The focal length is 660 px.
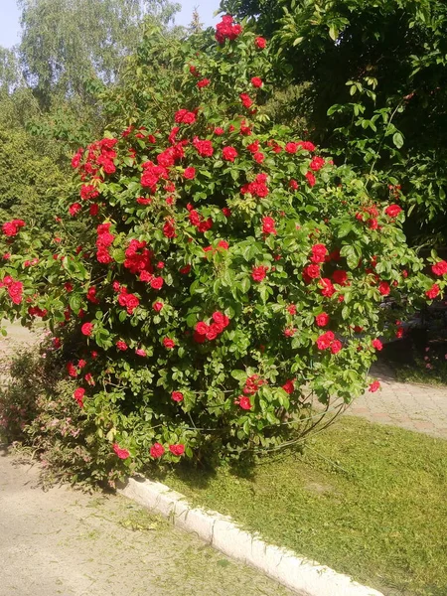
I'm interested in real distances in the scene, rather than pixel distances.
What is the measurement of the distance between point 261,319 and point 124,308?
0.89m

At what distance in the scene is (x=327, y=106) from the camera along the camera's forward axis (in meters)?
7.00

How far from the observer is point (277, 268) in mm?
3857

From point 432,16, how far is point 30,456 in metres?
5.20

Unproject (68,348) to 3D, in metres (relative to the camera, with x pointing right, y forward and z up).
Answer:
(-1.25, 5.29, -0.40)

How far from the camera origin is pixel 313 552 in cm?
367

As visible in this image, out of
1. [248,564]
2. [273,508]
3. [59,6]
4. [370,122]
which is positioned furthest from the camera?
[59,6]

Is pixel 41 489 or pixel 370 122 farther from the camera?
pixel 370 122

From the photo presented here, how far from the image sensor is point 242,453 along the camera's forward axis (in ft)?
16.6

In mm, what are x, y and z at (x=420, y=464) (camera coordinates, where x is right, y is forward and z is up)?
(1540, 5141, -1299)

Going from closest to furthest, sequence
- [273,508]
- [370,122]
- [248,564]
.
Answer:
[248,564]
[273,508]
[370,122]

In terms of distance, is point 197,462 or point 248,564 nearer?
point 248,564

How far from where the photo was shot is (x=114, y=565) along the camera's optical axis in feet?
12.1

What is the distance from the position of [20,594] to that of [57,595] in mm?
194

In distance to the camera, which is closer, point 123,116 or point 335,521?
point 335,521

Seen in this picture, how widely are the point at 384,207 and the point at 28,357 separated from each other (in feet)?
11.3

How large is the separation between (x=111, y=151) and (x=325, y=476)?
284 cm

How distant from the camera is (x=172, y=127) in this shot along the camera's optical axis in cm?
457

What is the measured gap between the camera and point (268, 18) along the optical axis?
7031mm

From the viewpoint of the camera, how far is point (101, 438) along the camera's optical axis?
451cm

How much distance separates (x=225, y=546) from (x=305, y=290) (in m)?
1.59

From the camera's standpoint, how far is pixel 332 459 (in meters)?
5.27

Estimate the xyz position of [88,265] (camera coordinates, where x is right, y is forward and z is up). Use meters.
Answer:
(-0.91, 4.46, 0.22)
